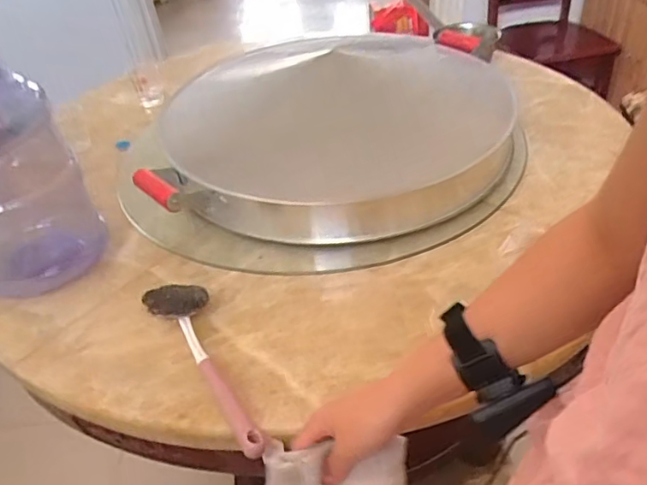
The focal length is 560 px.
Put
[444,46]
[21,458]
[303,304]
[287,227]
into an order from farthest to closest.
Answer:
[21,458]
[444,46]
[287,227]
[303,304]

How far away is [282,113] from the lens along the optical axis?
3.458ft

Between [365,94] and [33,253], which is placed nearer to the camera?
[33,253]

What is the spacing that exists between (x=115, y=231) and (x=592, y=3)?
2.205 metres

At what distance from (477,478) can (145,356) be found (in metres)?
0.940

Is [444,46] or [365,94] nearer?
[365,94]

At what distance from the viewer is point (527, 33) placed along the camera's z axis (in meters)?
2.377

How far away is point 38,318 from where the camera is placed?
83.9 centimetres

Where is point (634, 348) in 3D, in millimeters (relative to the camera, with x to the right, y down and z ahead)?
(110, 38, 186)

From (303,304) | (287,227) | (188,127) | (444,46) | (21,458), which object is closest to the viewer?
(303,304)

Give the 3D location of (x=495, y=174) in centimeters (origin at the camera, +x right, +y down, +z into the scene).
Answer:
(29.3, -11.3, 93.2)

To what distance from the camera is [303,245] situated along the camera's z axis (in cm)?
87.1

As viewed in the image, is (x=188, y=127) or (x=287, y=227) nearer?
(x=287, y=227)

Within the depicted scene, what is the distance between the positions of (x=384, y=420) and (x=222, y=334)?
39.4 centimetres

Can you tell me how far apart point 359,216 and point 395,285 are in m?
0.114

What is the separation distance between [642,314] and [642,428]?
41 millimetres

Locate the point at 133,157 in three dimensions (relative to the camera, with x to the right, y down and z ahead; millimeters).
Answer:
(-371, -163, 1186)

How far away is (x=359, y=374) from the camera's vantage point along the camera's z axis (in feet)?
2.245

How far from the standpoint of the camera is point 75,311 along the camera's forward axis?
833 mm

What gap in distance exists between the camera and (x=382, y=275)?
32.51 inches

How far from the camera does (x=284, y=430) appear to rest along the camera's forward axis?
0.644 meters

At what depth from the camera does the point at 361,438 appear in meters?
0.430
